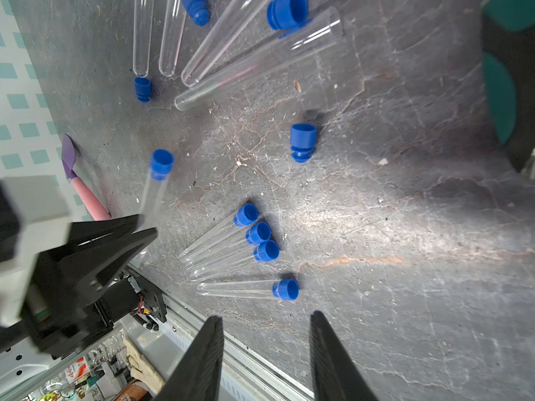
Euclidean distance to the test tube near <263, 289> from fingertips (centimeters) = 14
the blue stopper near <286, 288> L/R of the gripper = right
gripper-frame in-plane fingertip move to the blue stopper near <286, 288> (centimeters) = right: 2, down: 6
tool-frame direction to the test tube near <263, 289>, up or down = down
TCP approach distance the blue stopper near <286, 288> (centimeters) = 8
